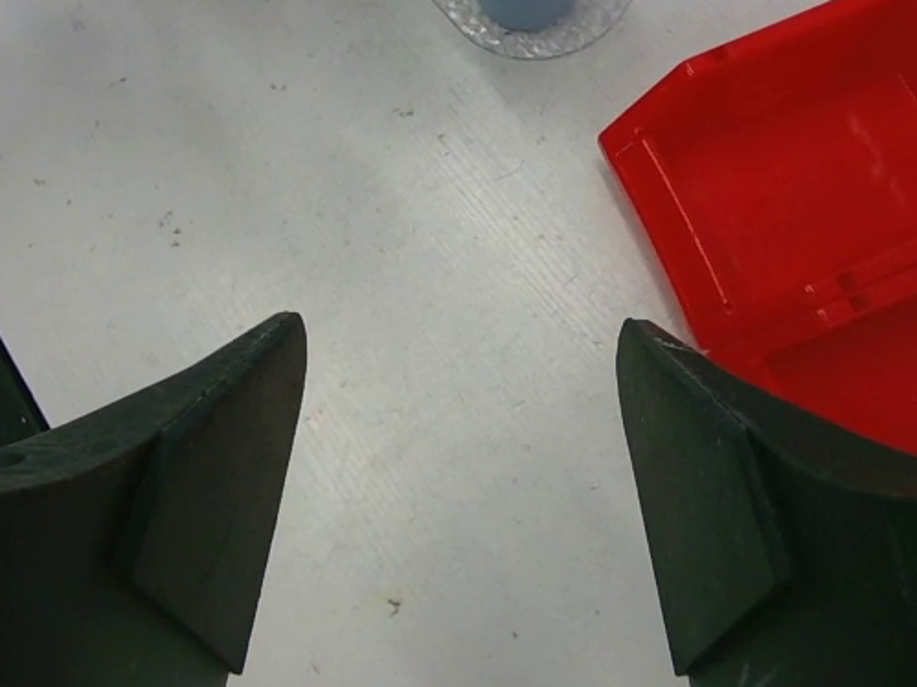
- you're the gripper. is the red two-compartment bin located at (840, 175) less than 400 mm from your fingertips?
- Yes
